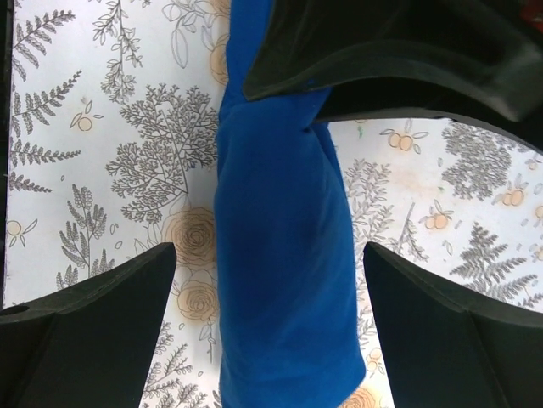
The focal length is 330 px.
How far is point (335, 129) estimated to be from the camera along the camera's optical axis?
206 mm

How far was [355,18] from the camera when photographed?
0.103 metres

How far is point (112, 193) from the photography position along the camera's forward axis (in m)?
0.194

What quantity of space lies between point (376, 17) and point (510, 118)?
1.82 inches

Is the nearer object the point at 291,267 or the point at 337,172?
the point at 291,267

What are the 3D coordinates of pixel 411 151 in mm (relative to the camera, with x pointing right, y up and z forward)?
(91, 36, 216)

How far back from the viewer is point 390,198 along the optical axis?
0.722 ft

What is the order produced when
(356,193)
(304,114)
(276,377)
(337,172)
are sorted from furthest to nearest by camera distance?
(356,193), (337,172), (276,377), (304,114)

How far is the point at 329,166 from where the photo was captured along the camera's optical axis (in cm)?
16.2

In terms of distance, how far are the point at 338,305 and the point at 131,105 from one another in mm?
158

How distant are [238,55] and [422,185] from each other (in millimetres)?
145

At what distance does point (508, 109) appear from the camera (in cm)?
7.1

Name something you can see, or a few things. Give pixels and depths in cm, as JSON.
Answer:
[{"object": "roll", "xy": [280, 341], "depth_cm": 16.0}]

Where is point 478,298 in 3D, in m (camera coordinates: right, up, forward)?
(0.054, -0.024, 0.086)

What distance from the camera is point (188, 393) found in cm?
22.5

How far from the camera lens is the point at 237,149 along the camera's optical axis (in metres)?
0.143

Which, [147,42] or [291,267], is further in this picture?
[147,42]

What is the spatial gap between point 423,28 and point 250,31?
9.1 centimetres
